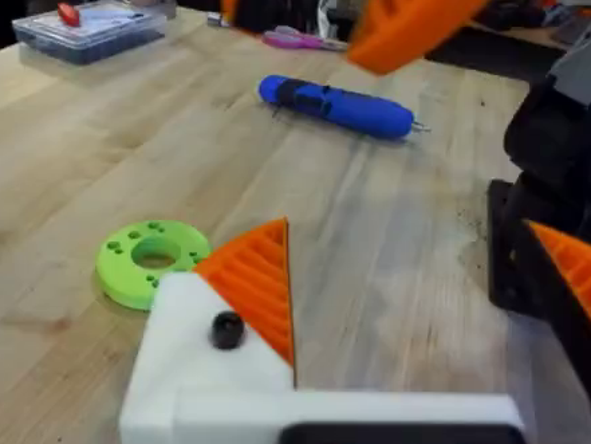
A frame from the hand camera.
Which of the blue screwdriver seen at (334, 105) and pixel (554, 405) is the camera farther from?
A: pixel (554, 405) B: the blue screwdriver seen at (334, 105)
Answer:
B
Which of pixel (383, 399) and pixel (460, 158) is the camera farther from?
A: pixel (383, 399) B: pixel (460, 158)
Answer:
B
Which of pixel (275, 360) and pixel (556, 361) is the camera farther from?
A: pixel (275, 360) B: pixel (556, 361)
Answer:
B
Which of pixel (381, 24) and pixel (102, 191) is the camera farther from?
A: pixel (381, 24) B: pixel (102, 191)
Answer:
B
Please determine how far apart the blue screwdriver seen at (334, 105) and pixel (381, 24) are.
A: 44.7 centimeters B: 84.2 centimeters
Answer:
A
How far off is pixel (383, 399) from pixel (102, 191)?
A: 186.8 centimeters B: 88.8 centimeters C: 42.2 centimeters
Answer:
C
